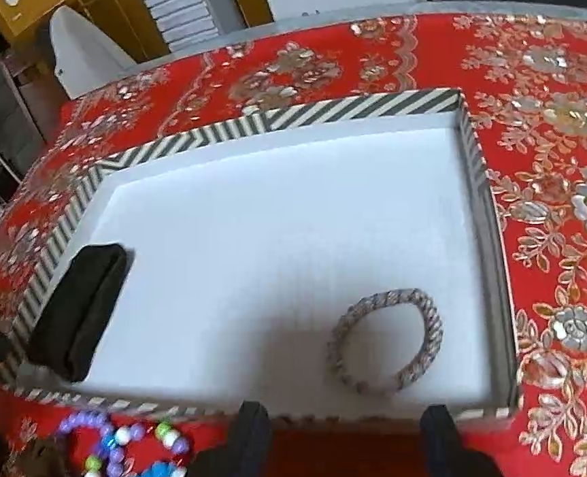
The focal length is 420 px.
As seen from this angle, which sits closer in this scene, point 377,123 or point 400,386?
point 400,386

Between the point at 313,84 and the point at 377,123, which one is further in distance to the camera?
the point at 313,84

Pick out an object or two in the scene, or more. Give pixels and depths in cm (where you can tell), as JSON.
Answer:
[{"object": "black fabric roll", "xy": [77, 311], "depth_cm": 25.6}, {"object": "purple bead bracelet", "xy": [105, 443]}, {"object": "silver beaded bracelet", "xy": [386, 342]}]

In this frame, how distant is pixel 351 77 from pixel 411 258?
237 millimetres

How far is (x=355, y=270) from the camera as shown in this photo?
237 mm

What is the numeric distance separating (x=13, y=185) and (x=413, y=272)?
8.468 feet

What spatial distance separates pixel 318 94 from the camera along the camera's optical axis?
0.39m

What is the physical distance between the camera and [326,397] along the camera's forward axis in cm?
19.4

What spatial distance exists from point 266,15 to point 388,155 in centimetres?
93.6

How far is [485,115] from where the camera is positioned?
299mm

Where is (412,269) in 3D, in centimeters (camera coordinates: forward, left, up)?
(22.5, -6.6, -1.7)

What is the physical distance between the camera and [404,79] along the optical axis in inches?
14.30

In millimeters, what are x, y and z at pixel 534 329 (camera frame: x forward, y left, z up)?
(182, -122, -43)

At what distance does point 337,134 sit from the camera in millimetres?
317

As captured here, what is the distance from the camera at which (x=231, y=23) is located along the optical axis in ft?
3.80

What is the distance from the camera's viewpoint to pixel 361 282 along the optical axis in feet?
0.76

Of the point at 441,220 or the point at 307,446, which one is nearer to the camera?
the point at 307,446

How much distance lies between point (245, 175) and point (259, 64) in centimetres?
22.3
